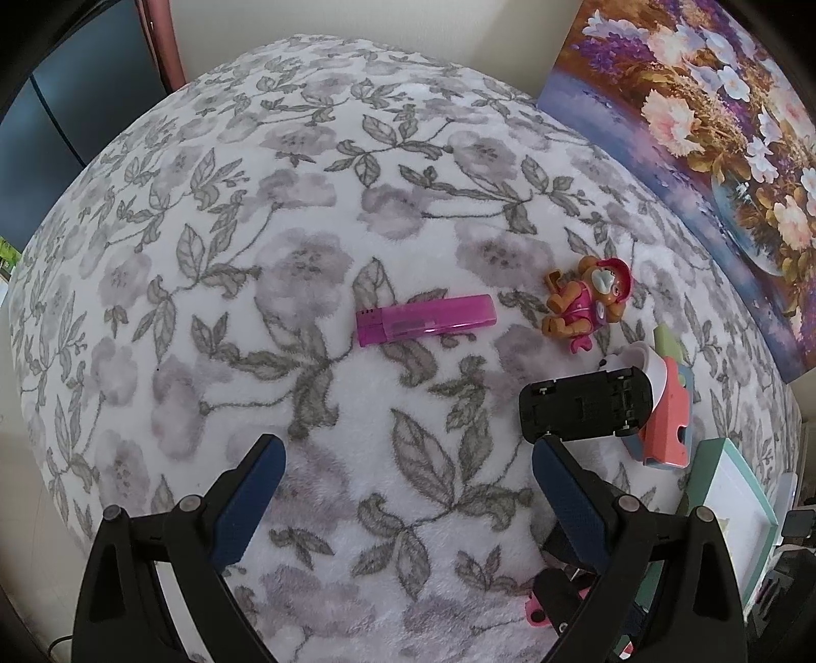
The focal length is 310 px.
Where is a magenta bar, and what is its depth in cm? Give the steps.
Pixel: (460, 314)
Endpoints: (357, 329), (494, 309)
Size in the image = √((494 − 357)² + (329 − 309)²) = 138 px
Physical size ≈ 8.1 cm
Depth = focal length × physical size / size in the image = 310 × 8.1 / 138 = 18.2 cm
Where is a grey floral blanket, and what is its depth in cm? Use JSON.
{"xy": [185, 296], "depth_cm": 17.4}
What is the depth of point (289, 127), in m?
0.231
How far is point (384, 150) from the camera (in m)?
0.225
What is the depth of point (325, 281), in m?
0.184
